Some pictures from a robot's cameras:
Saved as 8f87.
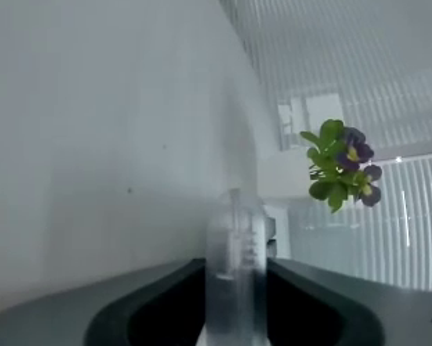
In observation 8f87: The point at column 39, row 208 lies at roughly 2.4in from the camera.
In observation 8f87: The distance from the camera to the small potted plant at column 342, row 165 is 8.9in.
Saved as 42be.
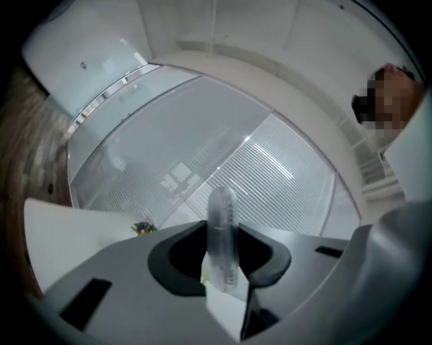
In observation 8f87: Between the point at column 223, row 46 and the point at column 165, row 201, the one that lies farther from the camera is the point at column 223, row 46.
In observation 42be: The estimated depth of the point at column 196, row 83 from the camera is 40.0in.
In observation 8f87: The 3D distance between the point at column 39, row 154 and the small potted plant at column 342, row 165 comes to 10.7in.
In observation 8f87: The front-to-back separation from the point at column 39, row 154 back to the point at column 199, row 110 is 4.2in.
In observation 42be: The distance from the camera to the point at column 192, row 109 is 33.7in.
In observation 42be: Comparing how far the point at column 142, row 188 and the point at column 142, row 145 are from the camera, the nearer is the point at column 142, row 188.
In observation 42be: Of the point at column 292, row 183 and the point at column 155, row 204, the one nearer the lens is the point at column 155, row 204.
